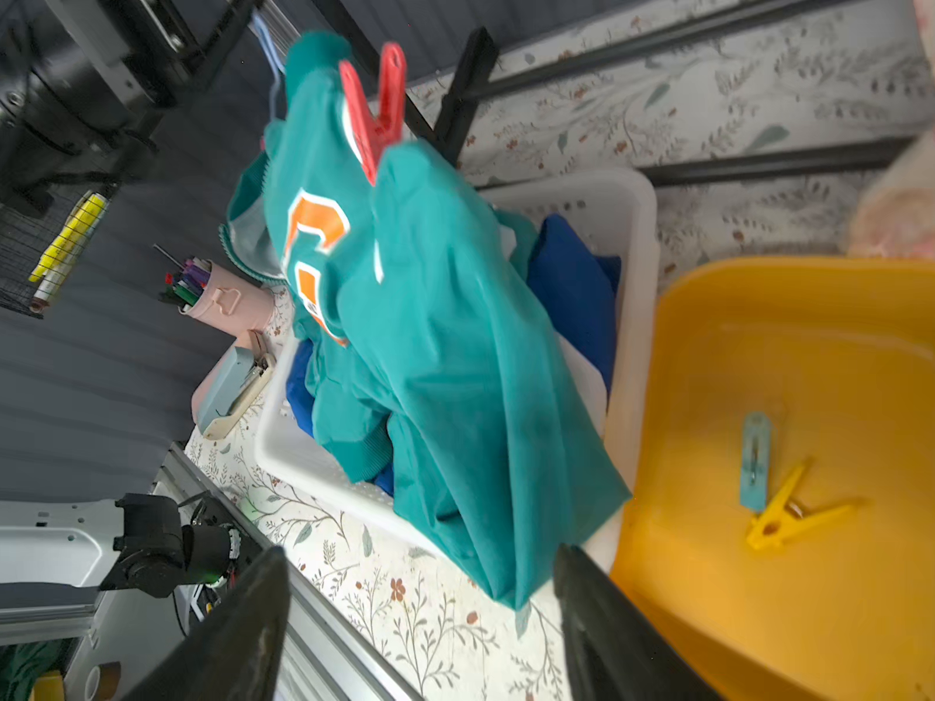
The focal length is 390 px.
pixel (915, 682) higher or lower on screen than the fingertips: lower
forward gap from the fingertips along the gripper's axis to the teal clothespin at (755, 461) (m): 0.131
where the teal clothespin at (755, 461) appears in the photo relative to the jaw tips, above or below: above
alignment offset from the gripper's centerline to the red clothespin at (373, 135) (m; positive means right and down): [-0.027, -0.087]
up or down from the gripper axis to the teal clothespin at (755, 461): down
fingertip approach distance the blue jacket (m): 0.169
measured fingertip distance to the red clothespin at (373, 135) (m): 0.166
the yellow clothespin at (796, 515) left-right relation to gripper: right
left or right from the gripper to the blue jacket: right
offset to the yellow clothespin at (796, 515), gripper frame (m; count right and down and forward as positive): [0.218, 0.102, 0.106]
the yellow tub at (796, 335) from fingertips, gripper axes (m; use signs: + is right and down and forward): [0.245, 0.025, 0.178]
